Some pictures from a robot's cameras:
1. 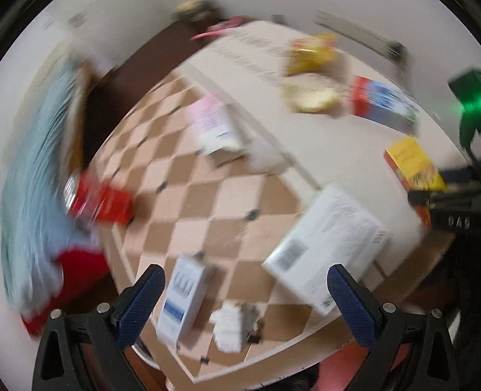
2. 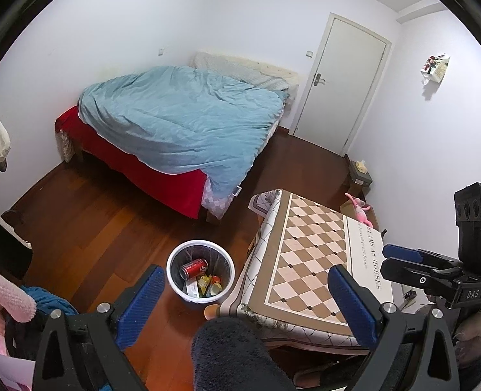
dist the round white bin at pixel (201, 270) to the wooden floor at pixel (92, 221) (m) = 0.81
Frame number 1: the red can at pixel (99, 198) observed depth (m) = 0.27
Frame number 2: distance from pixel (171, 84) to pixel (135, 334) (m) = 2.07
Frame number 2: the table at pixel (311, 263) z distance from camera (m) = 0.59
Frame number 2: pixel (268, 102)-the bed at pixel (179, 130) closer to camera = bed at pixel (179, 130)
